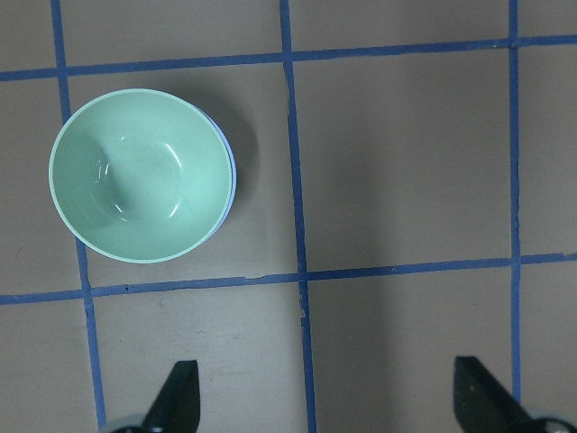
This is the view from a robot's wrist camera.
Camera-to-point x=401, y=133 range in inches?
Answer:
17.9 inches.
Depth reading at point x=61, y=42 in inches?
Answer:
17.4 inches.
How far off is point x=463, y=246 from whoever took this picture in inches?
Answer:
18.4 inches.
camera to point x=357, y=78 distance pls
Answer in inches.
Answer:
17.7 inches.
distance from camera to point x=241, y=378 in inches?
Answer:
18.8 inches.
